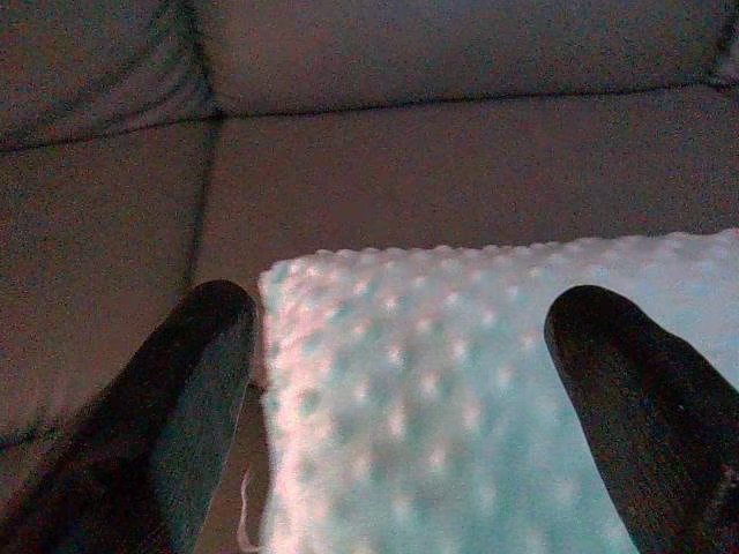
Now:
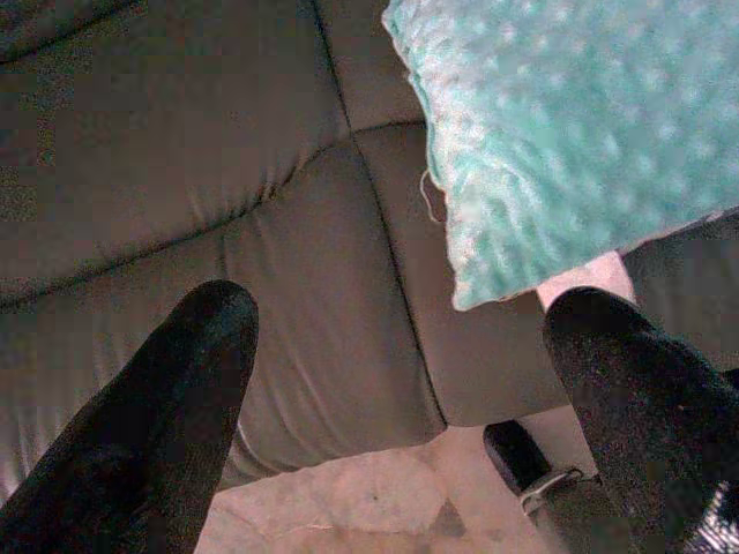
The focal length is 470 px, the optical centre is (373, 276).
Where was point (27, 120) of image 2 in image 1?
out of view
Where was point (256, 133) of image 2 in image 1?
[47, 363]
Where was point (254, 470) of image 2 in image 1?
out of view
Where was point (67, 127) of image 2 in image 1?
out of view
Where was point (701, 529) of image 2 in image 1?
out of view
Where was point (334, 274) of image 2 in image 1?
out of view
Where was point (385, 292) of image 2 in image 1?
out of view
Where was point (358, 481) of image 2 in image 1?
out of view
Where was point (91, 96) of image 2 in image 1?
out of view
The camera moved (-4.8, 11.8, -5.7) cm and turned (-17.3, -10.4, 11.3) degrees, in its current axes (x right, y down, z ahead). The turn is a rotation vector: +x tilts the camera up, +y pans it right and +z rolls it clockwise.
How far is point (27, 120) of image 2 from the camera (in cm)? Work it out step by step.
Match in image 1: out of view, so can't triangulate
Depth ≈ 46.7 cm
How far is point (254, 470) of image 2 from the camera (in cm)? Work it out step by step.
Match in image 1: out of view, so can't triangulate
Depth ≈ 35.5 cm
